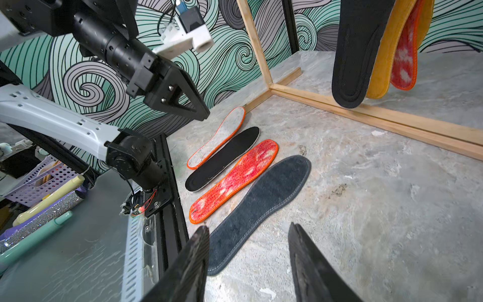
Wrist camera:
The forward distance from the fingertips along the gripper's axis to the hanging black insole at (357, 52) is 24 cm.
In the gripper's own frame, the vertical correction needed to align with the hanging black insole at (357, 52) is 10 cm up.
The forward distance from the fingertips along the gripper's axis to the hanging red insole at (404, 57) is 28 cm.
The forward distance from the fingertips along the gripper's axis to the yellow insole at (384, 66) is 26 cm.
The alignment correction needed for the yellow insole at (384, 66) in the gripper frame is 23 cm right and 8 cm up.
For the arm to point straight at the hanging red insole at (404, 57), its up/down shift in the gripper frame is 9 cm up.
